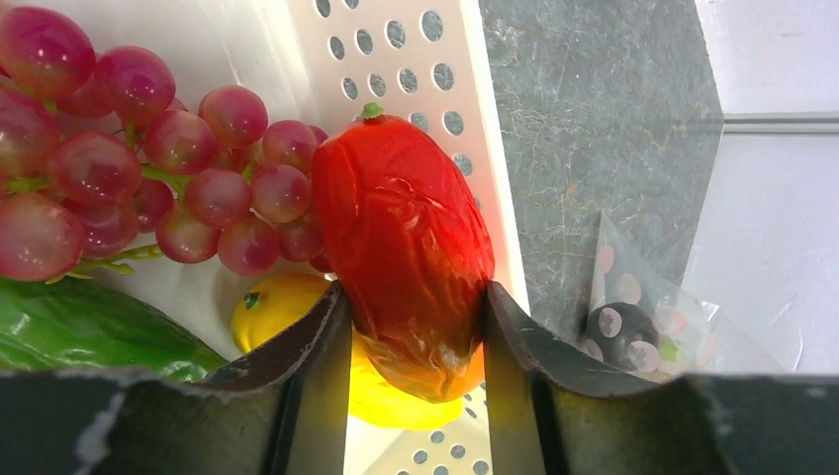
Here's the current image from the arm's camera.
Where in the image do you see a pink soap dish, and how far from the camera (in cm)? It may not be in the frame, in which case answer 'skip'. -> skip
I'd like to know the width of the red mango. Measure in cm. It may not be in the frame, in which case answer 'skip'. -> 4.6
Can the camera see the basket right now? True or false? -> true
